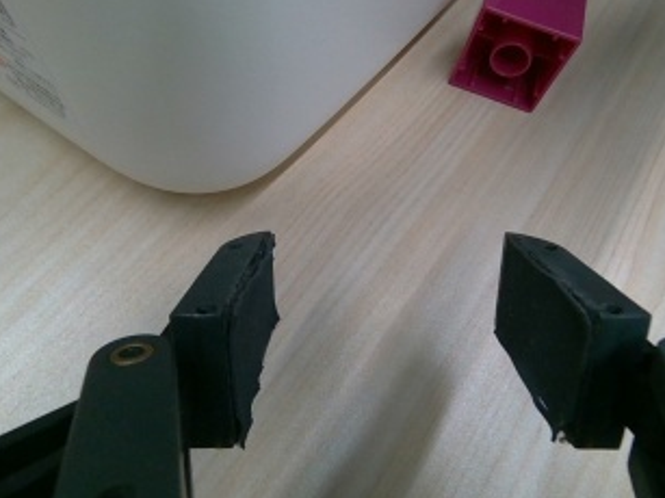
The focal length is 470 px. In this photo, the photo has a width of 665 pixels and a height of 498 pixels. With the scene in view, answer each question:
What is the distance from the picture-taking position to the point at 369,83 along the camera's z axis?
0.163m

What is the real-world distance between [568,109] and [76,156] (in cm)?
16.5

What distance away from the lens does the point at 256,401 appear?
0.112 metres

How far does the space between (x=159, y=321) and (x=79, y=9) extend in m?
0.071

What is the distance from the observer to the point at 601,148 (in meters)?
0.162

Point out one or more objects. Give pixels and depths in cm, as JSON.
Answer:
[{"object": "brick", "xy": [518, 42], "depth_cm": 14.3}]

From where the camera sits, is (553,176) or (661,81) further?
(661,81)

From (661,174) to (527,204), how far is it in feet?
0.184

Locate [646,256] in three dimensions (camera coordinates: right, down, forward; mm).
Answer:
(98, 2, 143)

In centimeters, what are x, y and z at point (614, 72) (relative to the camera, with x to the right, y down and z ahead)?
(11.1, -7.0, 18.0)

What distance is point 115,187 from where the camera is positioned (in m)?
0.134

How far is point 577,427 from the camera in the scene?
0.063 m

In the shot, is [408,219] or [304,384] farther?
[408,219]

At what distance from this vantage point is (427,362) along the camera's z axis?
12.1cm

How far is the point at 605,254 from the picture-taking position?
0.465 ft

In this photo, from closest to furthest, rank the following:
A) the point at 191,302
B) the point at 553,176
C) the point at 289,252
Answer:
the point at 191,302 → the point at 289,252 → the point at 553,176

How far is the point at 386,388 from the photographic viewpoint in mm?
117

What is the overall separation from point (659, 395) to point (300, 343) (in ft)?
0.266
